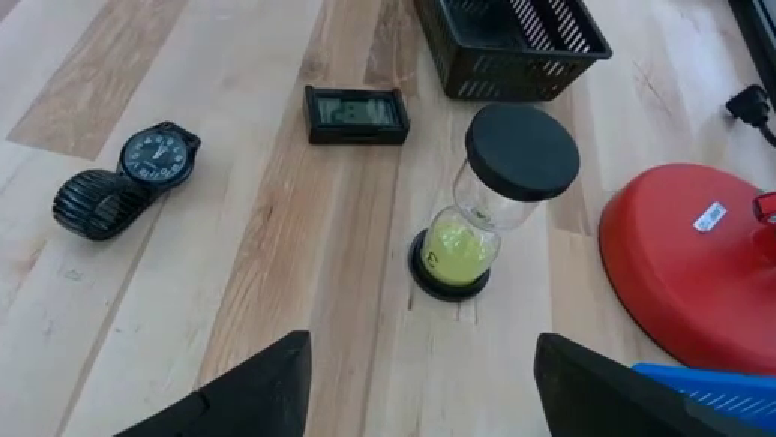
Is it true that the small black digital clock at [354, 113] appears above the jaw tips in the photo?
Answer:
yes
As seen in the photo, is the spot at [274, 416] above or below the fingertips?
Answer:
below
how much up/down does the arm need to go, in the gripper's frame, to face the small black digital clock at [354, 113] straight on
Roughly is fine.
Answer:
4 centimeters up
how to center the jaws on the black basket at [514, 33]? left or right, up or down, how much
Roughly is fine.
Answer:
10 centimeters right, 10 centimeters up
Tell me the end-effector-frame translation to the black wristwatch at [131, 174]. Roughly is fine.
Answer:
14 centimeters left, 1 centimeter up, 15 centimeters forward
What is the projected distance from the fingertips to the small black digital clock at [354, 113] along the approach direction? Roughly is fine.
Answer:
around 22 centimeters
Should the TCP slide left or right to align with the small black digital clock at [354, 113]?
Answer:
left
